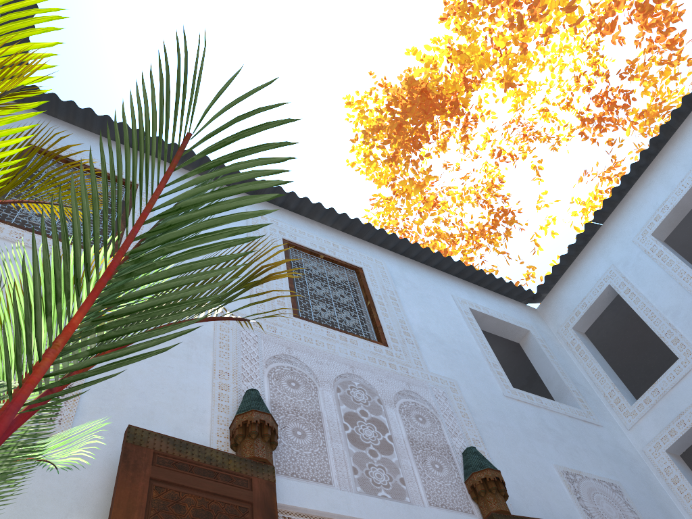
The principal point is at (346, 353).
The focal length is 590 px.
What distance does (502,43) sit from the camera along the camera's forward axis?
7921 millimetres

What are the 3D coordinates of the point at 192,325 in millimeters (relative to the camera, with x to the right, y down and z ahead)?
(-753, -135, 2901)

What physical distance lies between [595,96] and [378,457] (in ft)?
30.9

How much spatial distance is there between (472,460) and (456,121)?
298 inches

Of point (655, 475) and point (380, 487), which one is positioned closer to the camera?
point (380, 487)

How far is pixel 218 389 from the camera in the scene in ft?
8.60

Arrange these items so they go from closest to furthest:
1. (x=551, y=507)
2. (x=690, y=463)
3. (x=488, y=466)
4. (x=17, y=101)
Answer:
(x=488, y=466) → (x=551, y=507) → (x=17, y=101) → (x=690, y=463)

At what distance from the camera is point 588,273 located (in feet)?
16.8

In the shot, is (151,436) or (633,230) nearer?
(151,436)

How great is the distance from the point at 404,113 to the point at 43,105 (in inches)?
217

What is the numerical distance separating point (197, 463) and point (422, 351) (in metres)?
2.04

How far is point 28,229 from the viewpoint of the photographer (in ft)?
9.44

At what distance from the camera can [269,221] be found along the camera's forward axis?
4.25 metres

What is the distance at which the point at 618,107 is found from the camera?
984 centimetres

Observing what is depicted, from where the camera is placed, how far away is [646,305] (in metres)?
4.46

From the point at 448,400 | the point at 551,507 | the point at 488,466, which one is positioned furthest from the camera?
the point at 448,400

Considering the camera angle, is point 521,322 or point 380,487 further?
point 521,322

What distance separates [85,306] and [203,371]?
1887mm

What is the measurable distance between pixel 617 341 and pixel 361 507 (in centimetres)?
453

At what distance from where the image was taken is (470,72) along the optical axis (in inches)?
337

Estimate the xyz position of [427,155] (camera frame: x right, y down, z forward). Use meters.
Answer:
(1.25, -3.04, 9.08)

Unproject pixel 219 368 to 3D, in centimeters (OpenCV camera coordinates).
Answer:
(-59, 7, 273)

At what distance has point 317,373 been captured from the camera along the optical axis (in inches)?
121
